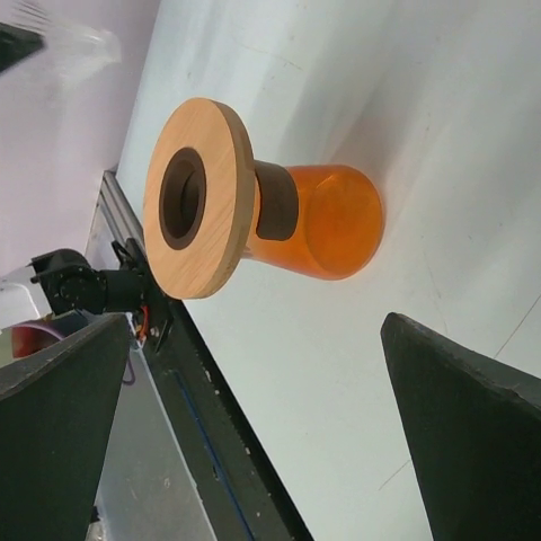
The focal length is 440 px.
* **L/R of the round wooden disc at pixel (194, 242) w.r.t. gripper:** left
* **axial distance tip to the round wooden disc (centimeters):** 9.2
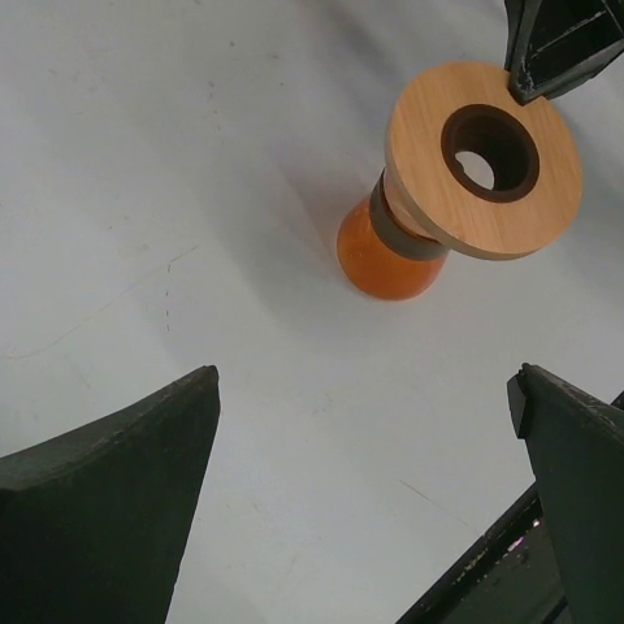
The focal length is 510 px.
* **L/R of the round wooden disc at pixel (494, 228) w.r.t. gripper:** right
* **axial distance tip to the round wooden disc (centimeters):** 13.5
